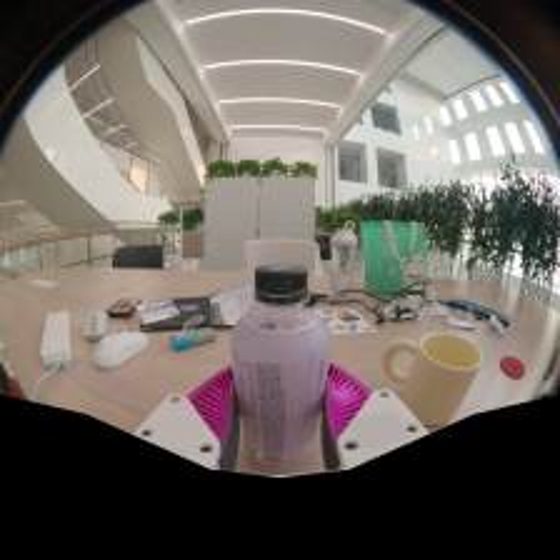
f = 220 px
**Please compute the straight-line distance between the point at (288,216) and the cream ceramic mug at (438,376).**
~3.03 m

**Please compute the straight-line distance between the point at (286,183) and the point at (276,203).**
~0.33 m

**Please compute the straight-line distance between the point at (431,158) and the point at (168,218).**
~6.66 m

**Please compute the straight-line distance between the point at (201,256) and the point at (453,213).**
~3.81 m

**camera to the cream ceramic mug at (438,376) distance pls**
Close to 0.15 m.

